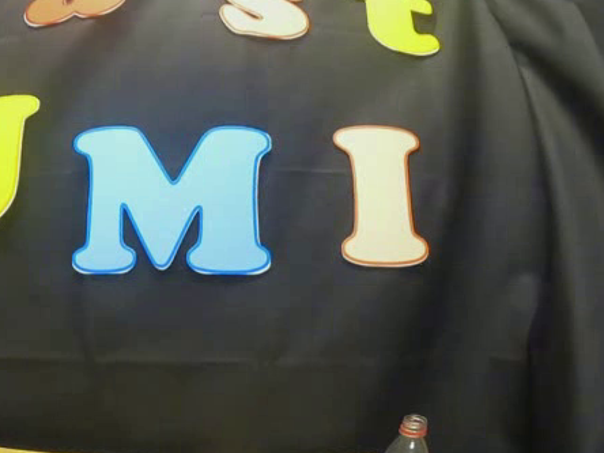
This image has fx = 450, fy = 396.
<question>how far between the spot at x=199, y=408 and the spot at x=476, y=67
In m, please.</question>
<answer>1.056 meters</answer>
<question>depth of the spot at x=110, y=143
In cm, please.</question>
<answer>72.5 centimeters</answer>
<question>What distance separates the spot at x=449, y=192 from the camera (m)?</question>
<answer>0.866 meters</answer>
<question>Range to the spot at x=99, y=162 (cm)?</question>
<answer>71.4 centimeters</answer>
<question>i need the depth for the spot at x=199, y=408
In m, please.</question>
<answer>0.683 meters</answer>
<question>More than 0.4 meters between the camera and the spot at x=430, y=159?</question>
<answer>yep</answer>
